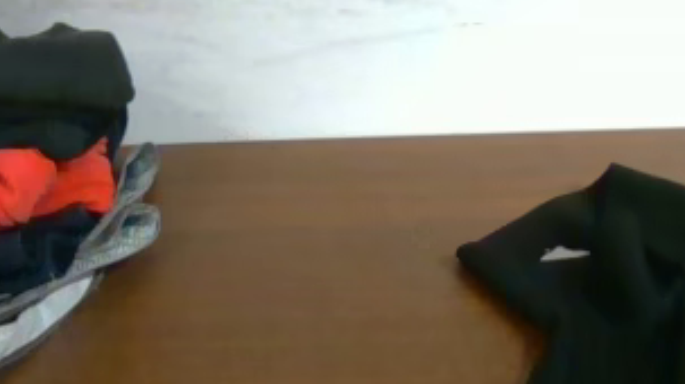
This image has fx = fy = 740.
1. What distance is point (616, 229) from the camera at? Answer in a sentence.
The distance between the lens and point (616, 229) is 17.6 inches.
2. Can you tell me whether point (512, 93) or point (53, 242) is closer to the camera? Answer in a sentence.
Depth-wise, of point (512, 93) and point (53, 242), the nearer is point (53, 242).
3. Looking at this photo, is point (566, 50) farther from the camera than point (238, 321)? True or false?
true
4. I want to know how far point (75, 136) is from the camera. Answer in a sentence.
Judging by eye, point (75, 136) is 16.1 inches from the camera.
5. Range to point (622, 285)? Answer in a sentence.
Point (622, 285) lies at roughly 16.3 inches from the camera.
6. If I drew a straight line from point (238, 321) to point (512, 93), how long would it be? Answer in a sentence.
distance from point (238, 321) to point (512, 93) is roughly 13.3 inches
